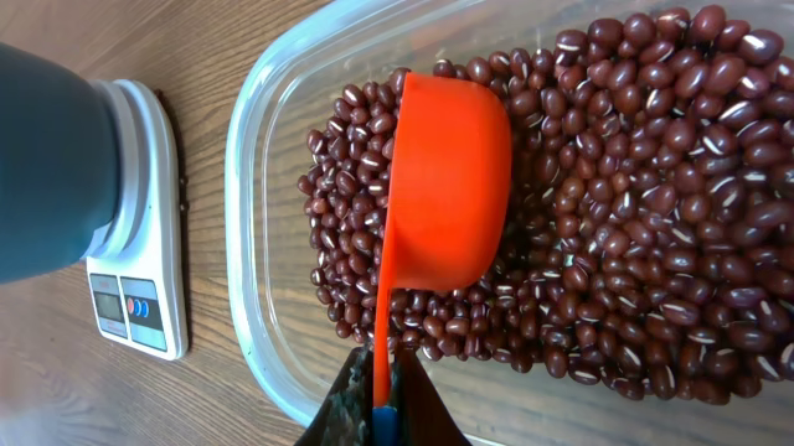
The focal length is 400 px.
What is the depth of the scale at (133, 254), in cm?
31.7
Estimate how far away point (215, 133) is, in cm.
27.8
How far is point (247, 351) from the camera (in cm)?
12.6
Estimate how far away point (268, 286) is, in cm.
24.3
